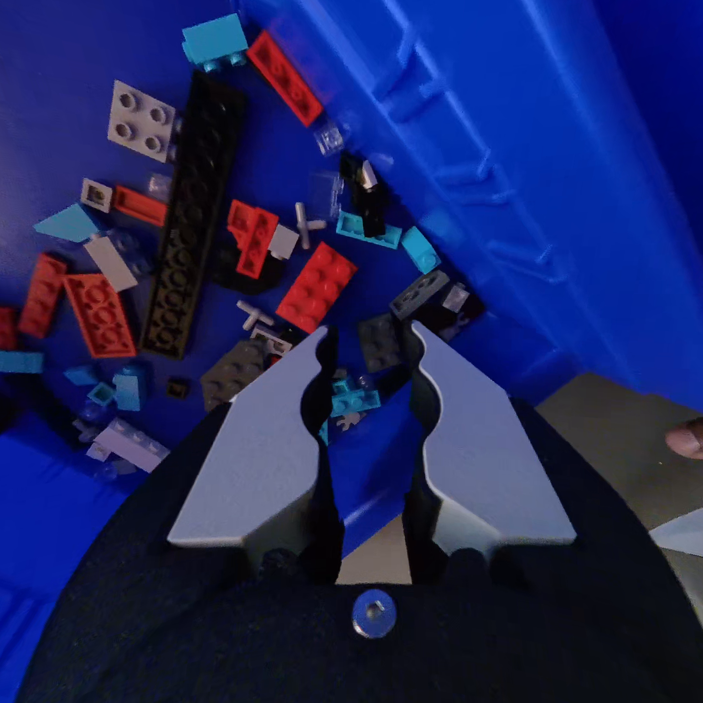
* **camera range to the long black plate at (193,212) (millimetres):** 131
* **viewer distance to the light grey square plate at (140,121) (millimetres):** 117
* **deeper of pixel (178,404) and pixel (98,33):** pixel (178,404)
* **the dark grey plate at (380,344) distance to camera (millimetres):** 159
* **pixel (129,290) distance from lens (millimetres):** 144
* **depth of pixel (229,496) (millimetres):** 71
